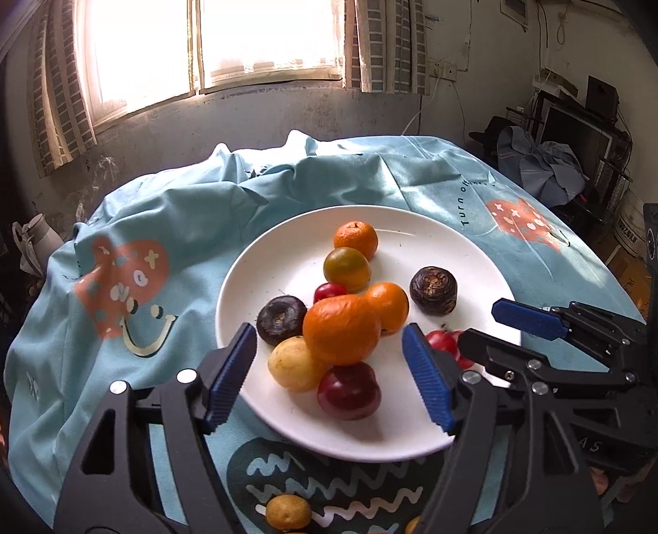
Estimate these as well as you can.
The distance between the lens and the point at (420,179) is 14.2 inches.
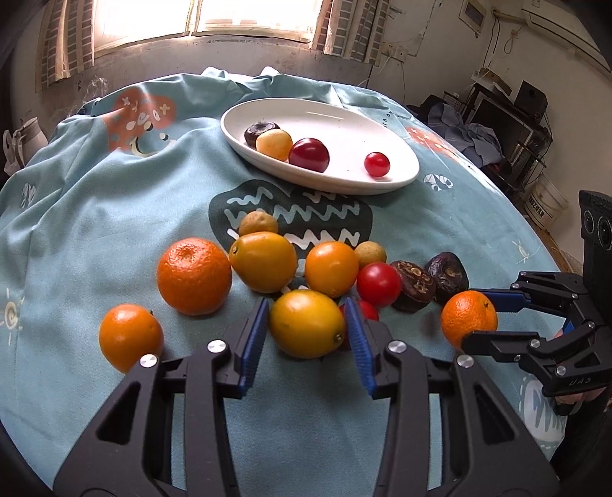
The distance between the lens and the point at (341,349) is 5.2 inches.
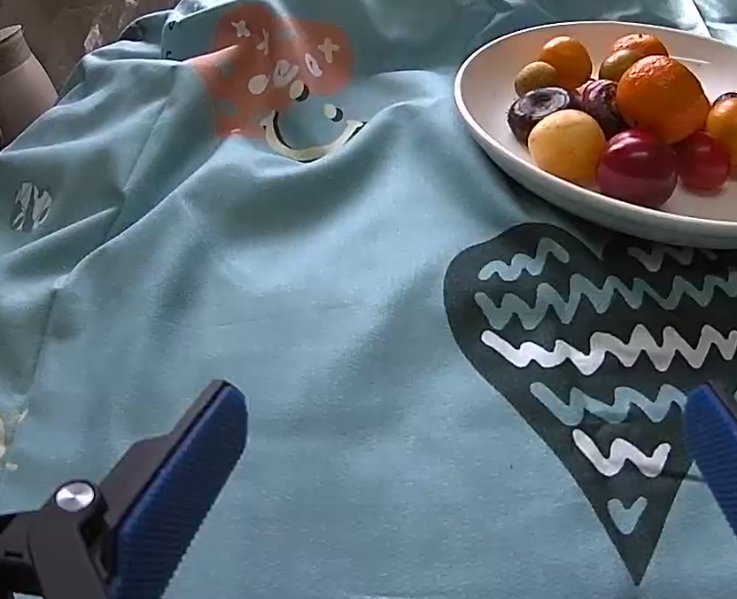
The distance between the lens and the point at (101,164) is 11.3 inches.
